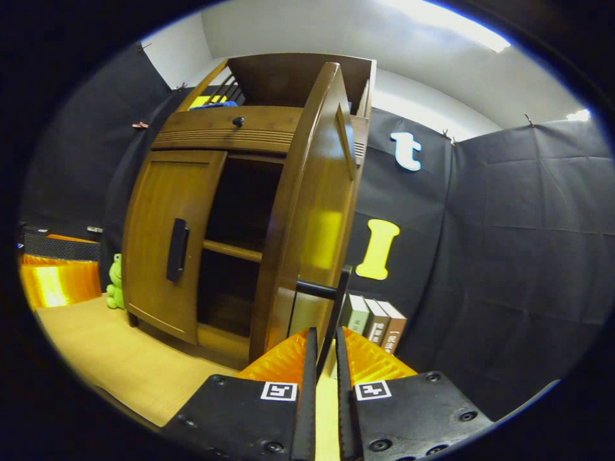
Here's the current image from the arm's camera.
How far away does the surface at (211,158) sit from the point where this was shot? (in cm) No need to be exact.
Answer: 39 cm.
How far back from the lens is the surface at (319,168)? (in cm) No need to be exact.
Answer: 18 cm.
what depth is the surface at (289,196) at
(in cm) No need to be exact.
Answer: 15 cm.
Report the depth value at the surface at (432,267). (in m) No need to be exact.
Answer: 0.92 m.
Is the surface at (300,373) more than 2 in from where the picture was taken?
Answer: Yes.
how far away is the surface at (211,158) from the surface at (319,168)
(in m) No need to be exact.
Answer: 0.33 m.
